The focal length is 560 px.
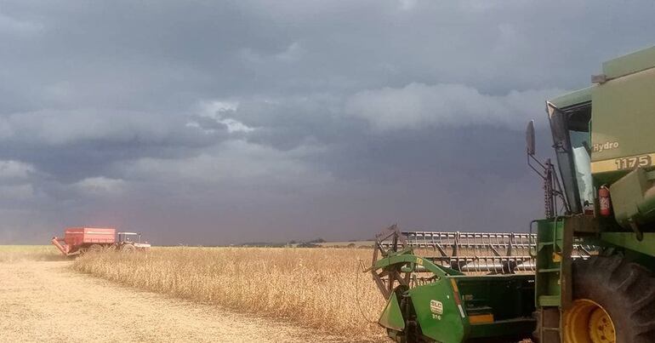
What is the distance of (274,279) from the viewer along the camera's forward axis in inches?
563

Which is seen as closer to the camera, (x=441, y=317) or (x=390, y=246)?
(x=441, y=317)

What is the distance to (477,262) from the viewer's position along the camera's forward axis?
8195 millimetres

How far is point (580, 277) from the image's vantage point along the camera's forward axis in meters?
5.13

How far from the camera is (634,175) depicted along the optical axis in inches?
190

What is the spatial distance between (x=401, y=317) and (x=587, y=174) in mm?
2799

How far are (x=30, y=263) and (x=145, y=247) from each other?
6.98 metres

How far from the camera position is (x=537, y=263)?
221 inches

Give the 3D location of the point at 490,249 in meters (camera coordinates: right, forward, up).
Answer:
(2.47, 8.56, -1.19)

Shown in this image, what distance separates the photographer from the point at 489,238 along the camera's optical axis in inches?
343

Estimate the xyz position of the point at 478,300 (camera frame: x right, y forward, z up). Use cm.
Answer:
(176, 658, -150)

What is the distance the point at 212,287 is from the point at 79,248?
24.7m

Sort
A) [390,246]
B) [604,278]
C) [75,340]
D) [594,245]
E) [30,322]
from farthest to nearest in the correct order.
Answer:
1. [30,322]
2. [75,340]
3. [390,246]
4. [594,245]
5. [604,278]

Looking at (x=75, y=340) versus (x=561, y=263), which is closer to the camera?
(x=561, y=263)

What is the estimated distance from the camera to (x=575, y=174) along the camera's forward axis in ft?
19.5

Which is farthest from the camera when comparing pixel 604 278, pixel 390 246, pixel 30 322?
pixel 30 322

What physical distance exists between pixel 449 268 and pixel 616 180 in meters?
2.67

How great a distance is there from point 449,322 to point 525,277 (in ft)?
4.27

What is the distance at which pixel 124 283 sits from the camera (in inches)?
800

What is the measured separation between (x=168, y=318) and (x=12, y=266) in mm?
24049

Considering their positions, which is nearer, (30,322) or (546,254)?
(546,254)

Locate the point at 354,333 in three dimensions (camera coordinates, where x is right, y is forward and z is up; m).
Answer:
(0.48, 10.10, -2.89)

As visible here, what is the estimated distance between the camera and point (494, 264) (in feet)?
27.0
